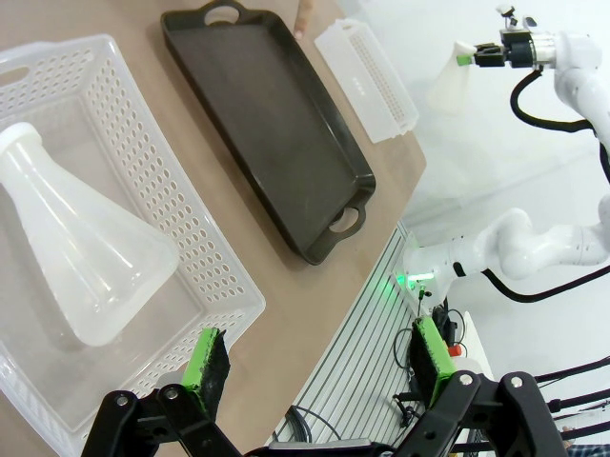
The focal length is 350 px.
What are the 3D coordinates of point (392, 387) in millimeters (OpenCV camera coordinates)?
(225, 399, 804)

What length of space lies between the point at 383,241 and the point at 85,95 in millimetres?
550

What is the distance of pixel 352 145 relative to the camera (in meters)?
0.61

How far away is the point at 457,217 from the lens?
1692 mm

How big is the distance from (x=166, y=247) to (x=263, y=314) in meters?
0.18

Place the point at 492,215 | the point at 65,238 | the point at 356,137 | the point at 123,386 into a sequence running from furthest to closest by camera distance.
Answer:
the point at 492,215 → the point at 356,137 → the point at 123,386 → the point at 65,238

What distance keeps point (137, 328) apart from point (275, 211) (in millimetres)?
216

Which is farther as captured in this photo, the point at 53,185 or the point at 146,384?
the point at 146,384

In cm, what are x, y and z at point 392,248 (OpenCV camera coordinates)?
(25.8, 4.9, 99.0)

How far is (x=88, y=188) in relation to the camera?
21.3 cm

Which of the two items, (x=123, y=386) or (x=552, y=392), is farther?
(x=552, y=392)

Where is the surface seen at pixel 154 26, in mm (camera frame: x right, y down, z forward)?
(-197, -272, 368)

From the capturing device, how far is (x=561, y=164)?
4.227ft

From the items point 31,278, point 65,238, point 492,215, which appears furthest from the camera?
point 492,215

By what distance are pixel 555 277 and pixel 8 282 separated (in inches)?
75.49

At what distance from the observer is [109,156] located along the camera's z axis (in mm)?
289

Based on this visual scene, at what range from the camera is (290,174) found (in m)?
0.49

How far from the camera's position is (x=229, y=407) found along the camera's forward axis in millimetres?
318

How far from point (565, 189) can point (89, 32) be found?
72.25 inches

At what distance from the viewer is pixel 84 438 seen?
0.20 meters

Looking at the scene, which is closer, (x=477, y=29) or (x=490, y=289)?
(x=477, y=29)

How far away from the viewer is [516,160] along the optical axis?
1.41 m

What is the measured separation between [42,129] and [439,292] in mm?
1009
